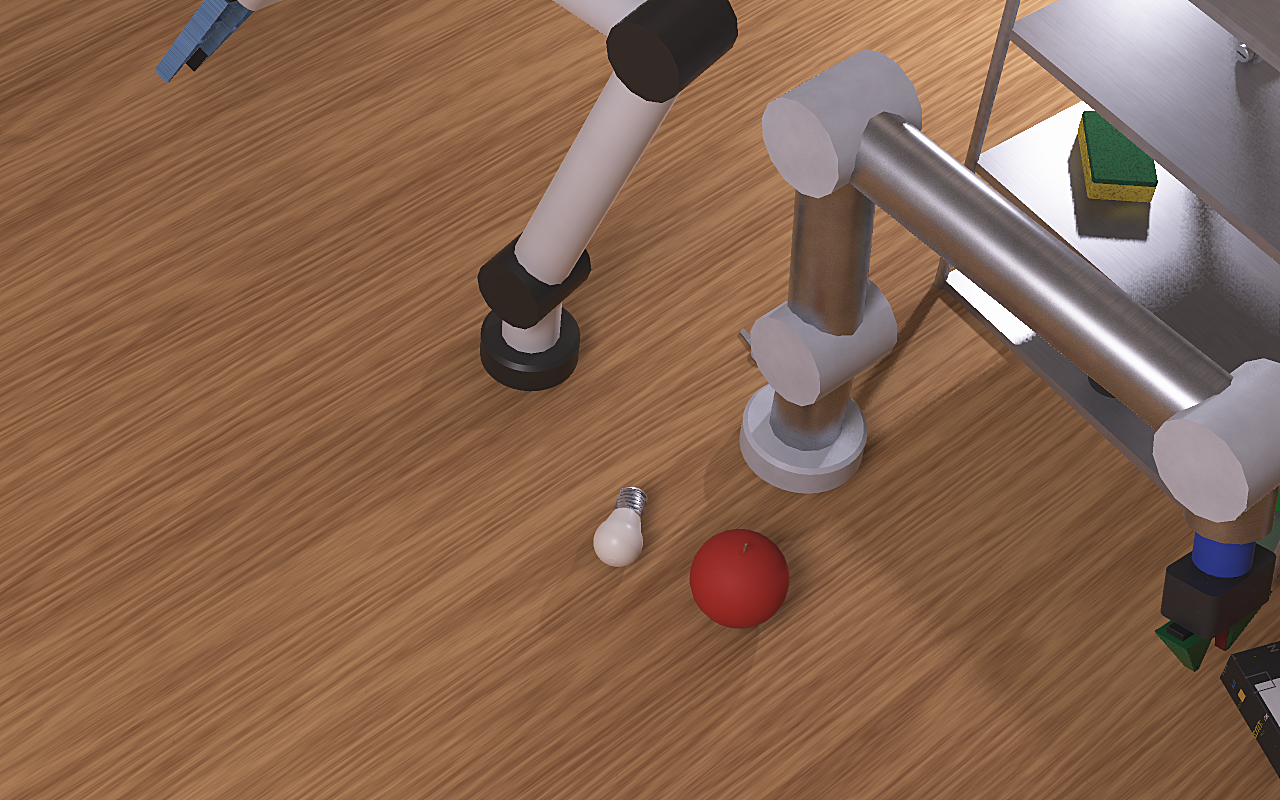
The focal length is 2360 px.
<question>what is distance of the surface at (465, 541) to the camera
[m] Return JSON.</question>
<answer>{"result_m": 2.04}</answer>
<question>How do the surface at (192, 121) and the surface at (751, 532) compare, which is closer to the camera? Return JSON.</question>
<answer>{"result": "surface at (751, 532)"}</answer>
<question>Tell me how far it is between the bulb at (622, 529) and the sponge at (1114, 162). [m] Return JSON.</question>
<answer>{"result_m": 0.56}</answer>
